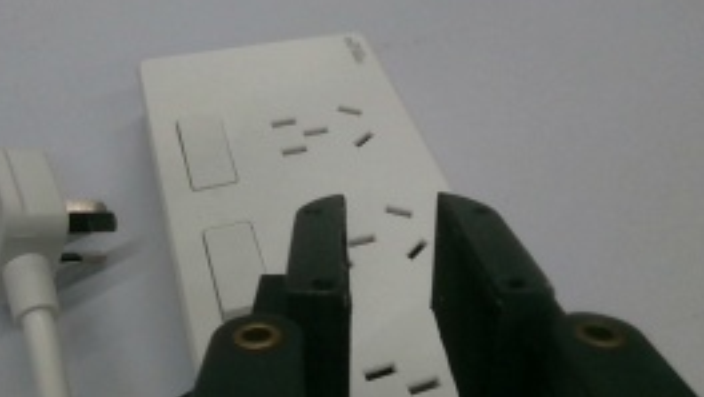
Distance of the surface at [670, 334] from the lens (inches)?
7.3
Could you estimate how far the surface at [593, 17] is from the camera (inches)?
11.6
What's the depth of the surface at [284, 331] in this frame (inches)?
2.8
In three-dimensional space, how far apart are the surface at [284, 331] and the surface at [670, 334] (inches)?
6.3
Ranking the surface at [558, 323] and the surface at [156, 142] by distance from the camera, which comes out farther?
surface at [156, 142]
How much distance lies between the surface at [558, 323] and the surface at [116, 278], point to point (inches)?
5.6
Need the farther of the surface at [116, 278] and the surface at [526, 278] from the camera.
surface at [116, 278]
